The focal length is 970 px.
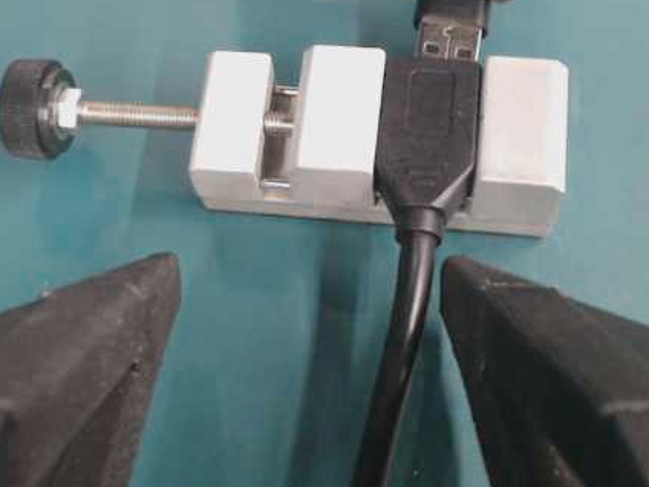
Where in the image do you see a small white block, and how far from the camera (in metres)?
(334, 134), 0.169 metres

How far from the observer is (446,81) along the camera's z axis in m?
0.174

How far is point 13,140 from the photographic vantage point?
0.565ft

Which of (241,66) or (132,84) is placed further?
(132,84)

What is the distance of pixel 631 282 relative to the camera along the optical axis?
0.182 m

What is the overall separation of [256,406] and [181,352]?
0.056ft

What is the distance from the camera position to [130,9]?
0.678 ft

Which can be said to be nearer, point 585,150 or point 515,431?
point 515,431

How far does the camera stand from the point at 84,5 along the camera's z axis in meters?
0.207

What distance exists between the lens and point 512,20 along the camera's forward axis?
0.670 feet

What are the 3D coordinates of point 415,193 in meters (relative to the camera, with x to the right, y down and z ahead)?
(0.015, -0.008, 0.165)

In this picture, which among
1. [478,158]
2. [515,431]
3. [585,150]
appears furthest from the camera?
[585,150]

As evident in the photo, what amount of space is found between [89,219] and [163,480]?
0.052 meters

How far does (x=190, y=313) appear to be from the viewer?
0.180 meters

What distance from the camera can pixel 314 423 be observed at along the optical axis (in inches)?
6.77

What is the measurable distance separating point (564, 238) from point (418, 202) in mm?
36

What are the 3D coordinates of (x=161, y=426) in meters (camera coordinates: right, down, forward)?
(-0.029, 0.032, 0.172)

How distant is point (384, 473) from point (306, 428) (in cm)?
2.3
